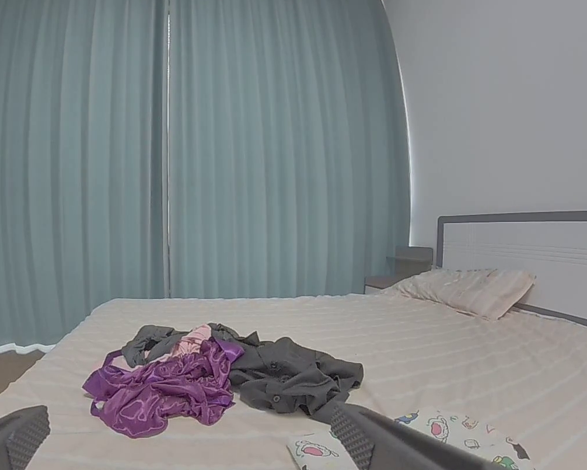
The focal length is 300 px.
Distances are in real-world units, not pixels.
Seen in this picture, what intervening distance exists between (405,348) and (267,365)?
20.98 inches

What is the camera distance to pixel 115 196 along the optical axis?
1.558 m

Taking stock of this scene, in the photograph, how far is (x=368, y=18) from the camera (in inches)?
86.91

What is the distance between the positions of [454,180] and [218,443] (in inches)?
77.67

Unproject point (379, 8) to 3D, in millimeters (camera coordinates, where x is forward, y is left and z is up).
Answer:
(2255, -824, 1824)

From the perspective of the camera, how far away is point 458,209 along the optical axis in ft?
6.106

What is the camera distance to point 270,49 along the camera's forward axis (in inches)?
75.44

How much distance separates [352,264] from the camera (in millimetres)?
2110

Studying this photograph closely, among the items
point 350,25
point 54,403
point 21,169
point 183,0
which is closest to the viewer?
point 54,403

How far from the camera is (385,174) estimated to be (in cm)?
221.4

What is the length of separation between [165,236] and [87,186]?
57.4 cm

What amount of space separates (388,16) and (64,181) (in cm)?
275.4

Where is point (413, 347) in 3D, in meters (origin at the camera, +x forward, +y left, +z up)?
(0.918, -0.387, -0.331)

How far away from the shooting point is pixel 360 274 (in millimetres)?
2184

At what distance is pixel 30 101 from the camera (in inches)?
53.13

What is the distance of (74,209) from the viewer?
146.8 centimetres

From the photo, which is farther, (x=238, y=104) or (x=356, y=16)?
(x=356, y=16)

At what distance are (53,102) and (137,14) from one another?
0.822 m

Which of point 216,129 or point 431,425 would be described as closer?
point 431,425

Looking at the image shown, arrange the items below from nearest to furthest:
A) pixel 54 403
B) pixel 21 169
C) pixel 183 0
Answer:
1. pixel 54 403
2. pixel 21 169
3. pixel 183 0

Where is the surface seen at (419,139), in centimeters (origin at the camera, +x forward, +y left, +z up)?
(217.2, -91.7, 67.1)

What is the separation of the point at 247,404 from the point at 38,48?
2367 millimetres
